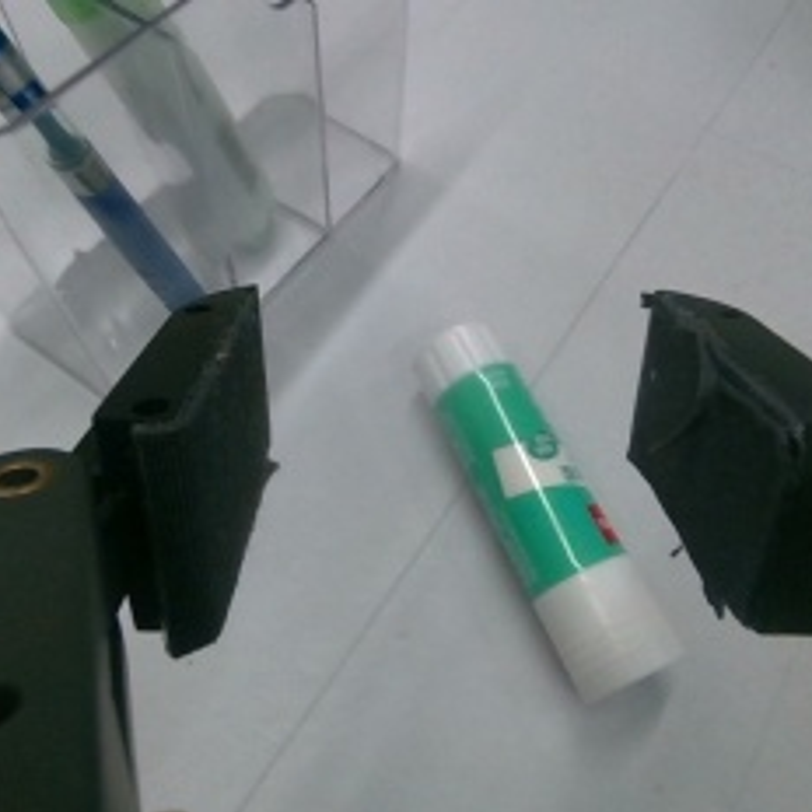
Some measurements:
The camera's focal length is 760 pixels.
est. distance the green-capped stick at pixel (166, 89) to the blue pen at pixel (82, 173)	2 cm
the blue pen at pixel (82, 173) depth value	14 cm
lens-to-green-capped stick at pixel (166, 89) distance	15 cm
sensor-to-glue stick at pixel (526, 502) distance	18 cm
